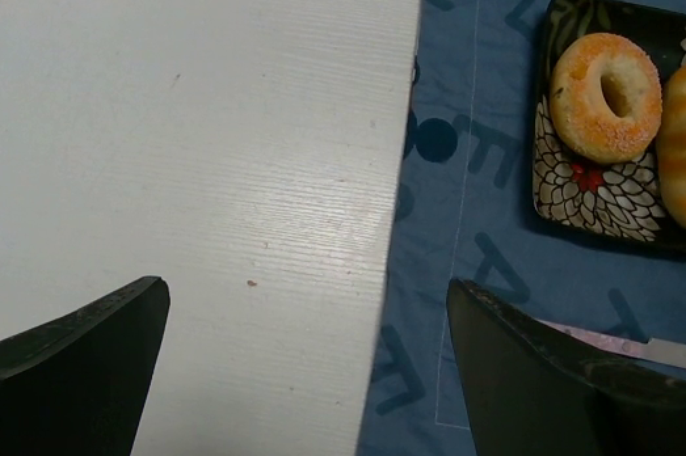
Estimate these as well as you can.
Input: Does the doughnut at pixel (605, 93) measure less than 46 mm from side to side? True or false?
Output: False
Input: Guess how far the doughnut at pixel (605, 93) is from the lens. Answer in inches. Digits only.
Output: 15.2
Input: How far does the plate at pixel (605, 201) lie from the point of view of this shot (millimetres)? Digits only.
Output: 391
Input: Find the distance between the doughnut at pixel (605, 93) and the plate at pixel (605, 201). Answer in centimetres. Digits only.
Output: 8.1
